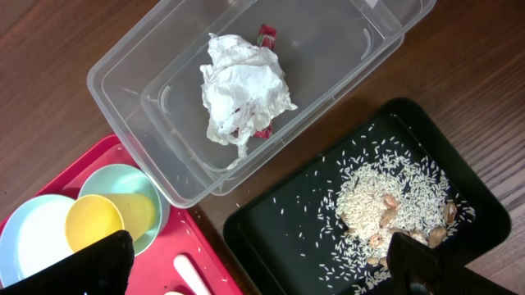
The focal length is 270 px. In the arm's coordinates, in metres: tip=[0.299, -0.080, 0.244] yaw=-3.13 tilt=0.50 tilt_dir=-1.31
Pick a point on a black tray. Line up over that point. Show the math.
Black tray: pixel (265, 242)
Going straight down, the gripper lands at: (287, 183)
Gap right in the picture: about -0.028 m
Gap up in the picture: about -0.079 m
Picture right, in the arm's axes = (cos(yaw), sin(yaw)) = (cos(-3.13), sin(-3.13)) = (-1.000, -0.012)
Picture up, in the arm's axes = (-sin(yaw), cos(yaw)) = (0.012, -1.000)
Move = gap right * picture right + gap up * picture up = -0.028 * (-1.000, -0.012) + (-0.079) * (0.012, -1.000) = (0.027, 0.079) m
New position = tip + move = (0.299, -0.080) + (0.027, 0.079) = (0.326, -0.001) m
Length of the move = sqrt(0.027^2 + 0.079^2) = 0.083 m
Already lined up (within 0.02 m)? 0.083 >= 0.02, so no
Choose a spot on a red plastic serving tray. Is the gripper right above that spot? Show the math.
Red plastic serving tray: pixel (156, 279)
Going straight down, the gripper lands at: (287, 183)
Gap right in the picture: about -0.183 m
Gap up in the picture: about -0.137 m
Picture right, in the arm's axes = (cos(yaw), sin(yaw)) = (cos(-3.13), sin(-3.13)) = (-1.000, -0.012)
Picture up, in the arm's axes = (-sin(yaw), cos(yaw)) = (0.012, -1.000)
Move = gap right * picture right + gap up * picture up = -0.183 * (-1.000, -0.012) + (-0.137) * (0.012, -1.000) = (0.181, 0.139) m
New position = tip + move = (0.299, -0.080) + (0.181, 0.139) = (0.480, 0.059) m
Length of the move = sqrt(0.181^2 + 0.139^2) = 0.228 m
Lined up (within 0.02 m)? 0.228 >= 0.02, so no
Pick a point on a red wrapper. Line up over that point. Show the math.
Red wrapper: pixel (267, 31)
Going straight down, the gripper lands at: (287, 183)
Gap right in the picture: about -0.023 m
Gap up in the picture: about 0.186 m
Picture right, in the arm's axes = (cos(yaw), sin(yaw)) = (cos(-3.13), sin(-3.13)) = (-1.000, -0.012)
Picture up, in the arm's axes = (-sin(yaw), cos(yaw)) = (0.012, -1.000)
Move = gap right * picture right + gap up * picture up = -0.023 * (-1.000, -0.012) + 0.186 * (0.012, -1.000) = (0.025, -0.186) m
New position = tip + move = (0.299, -0.080) + (0.025, -0.186) = (0.324, -0.266) m
Length of the move = sqrt(0.025^2 + (-0.186)^2) = 0.188 m
Already lined up (within 0.02 m)? 0.188 >= 0.02, so no
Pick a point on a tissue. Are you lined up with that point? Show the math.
Tissue: pixel (244, 87)
Going straight down, the gripper lands at: (287, 183)
Gap right in the picture: about -0.048 m
Gap up in the picture: about 0.116 m
Picture right, in the arm's axes = (cos(yaw), sin(yaw)) = (cos(-3.13), sin(-3.13)) = (-1.000, -0.012)
Picture up, in the arm's axes = (-sin(yaw), cos(yaw)) = (0.012, -1.000)
Move = gap right * picture right + gap up * picture up = -0.048 * (-1.000, -0.012) + 0.116 * (0.012, -1.000) = (0.049, -0.115) m
New position = tip + move = (0.299, -0.080) + (0.049, -0.115) = (0.348, -0.195) m
Length of the move = sqrt(0.049^2 + (-0.115)^2) = 0.125 m
Lined up (within 0.02 m)? 0.125 >= 0.02, so no
